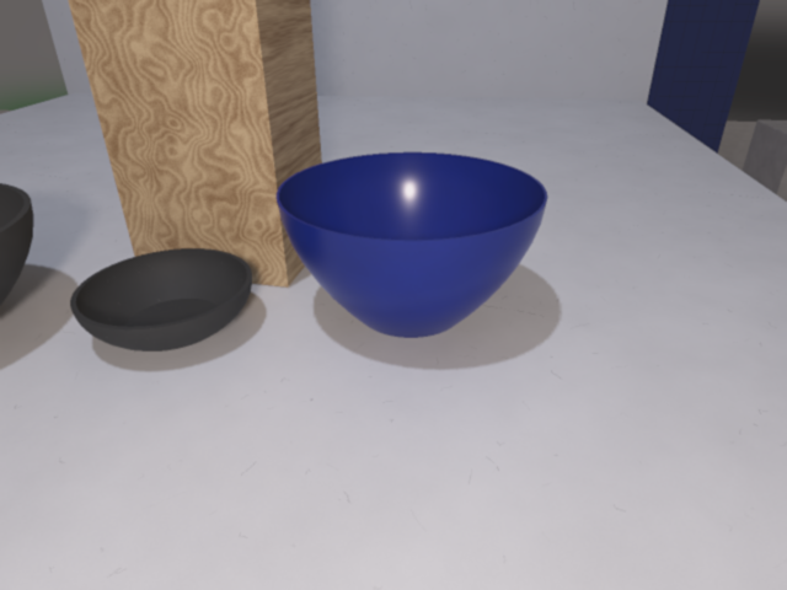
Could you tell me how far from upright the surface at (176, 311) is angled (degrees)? About 90°
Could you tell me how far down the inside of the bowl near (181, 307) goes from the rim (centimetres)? About 2 centimetres
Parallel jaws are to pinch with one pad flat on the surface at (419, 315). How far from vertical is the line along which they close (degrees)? About 57°
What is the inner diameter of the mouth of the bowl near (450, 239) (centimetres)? About 13 centimetres
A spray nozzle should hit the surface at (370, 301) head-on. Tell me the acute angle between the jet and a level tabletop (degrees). About 29°
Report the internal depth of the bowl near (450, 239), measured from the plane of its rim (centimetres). About 7 centimetres
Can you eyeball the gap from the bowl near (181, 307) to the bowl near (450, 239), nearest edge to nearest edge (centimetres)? About 3 centimetres
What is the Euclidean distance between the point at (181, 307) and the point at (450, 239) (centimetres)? About 17 centimetres
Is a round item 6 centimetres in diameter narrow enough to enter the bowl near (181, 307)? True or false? True
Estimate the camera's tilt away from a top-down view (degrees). About 61°
